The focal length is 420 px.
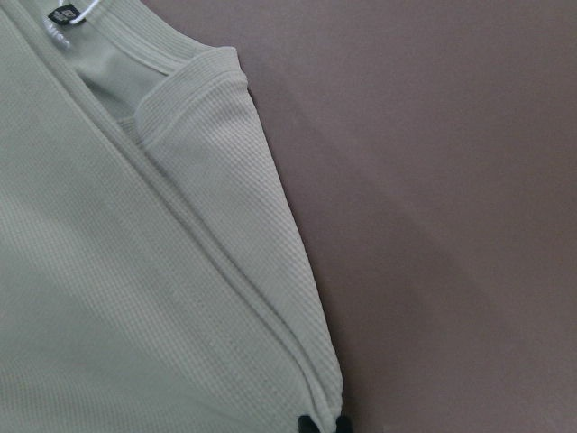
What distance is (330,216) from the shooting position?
8.04 inches

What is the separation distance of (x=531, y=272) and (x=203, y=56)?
19.1 centimetres

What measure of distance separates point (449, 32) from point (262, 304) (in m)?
0.157

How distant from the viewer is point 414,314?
0.196m

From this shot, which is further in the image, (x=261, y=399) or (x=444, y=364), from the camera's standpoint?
(x=444, y=364)

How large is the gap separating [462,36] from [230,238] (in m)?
0.148

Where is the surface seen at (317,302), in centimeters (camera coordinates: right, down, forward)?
(1.2, 3.7, 17.6)

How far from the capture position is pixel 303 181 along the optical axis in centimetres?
20.7

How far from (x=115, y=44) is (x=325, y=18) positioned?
0.370 feet

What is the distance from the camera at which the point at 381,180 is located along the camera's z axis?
0.202 metres

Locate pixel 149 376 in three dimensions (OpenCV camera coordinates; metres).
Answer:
(-0.061, 0.070, 0.180)

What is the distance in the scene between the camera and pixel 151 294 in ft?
0.615

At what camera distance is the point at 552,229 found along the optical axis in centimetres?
19.1

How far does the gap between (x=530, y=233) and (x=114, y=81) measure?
0.222 meters

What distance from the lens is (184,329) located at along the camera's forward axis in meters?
0.179

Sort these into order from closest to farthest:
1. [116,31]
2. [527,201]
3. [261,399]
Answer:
1. [261,399]
2. [527,201]
3. [116,31]

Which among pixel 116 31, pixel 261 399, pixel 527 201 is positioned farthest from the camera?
pixel 116 31

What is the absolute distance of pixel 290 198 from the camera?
0.208m

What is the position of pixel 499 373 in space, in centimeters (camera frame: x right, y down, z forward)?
(9.6, 7.2, 19.0)

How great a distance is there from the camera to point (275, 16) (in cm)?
21.4

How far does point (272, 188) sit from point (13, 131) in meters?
0.147

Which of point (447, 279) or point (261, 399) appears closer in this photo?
point (261, 399)
